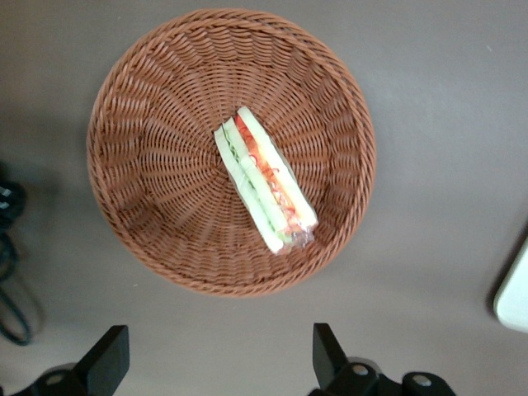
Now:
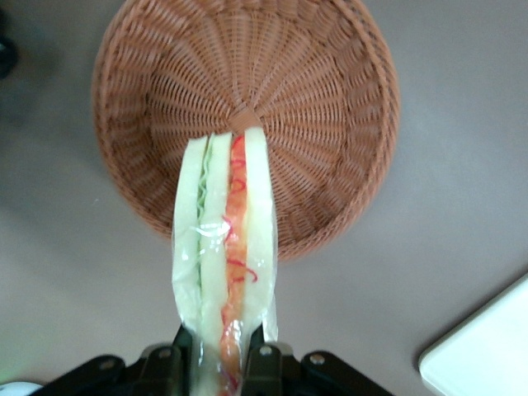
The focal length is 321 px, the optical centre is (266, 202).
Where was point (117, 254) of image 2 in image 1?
[173, 325]
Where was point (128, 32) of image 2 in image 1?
[104, 133]
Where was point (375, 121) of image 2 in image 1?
[346, 111]
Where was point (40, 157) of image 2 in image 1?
[74, 268]
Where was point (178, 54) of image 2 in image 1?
[152, 131]
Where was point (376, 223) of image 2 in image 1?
[391, 198]
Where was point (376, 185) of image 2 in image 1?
[373, 166]
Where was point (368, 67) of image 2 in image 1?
[317, 69]
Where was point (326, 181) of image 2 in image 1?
[328, 181]
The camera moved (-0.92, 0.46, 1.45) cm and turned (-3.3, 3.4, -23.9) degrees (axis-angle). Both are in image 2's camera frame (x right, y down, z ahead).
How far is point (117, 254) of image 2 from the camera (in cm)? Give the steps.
In image 1: (173, 325)
Lens distortion: small
Without the rotation = (173, 325) rotated by (3.3, -3.4, 23.9) degrees = (115, 255)
Shift in x = 115 - 117 = -2 px, too small to triangulate
Estimated depth: about 41.8 cm
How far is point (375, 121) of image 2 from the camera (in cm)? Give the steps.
In image 1: (346, 111)
Lens distortion: small
Without the rotation = (346, 111) rotated by (3.3, -3.4, 23.9) degrees = (361, 129)
Shift in x = 361 - 375 = -14 px
Pixels from centre = 361 - 266 = 95 px
Depth = (focal length * move right - pixels from centre * move ahead) / shift = (321 * (-0.92) - 95 * 1.45) / (-14) = (-295.32 - 137.75) / (-14) = -433.07 / (-14) = 30.9 cm
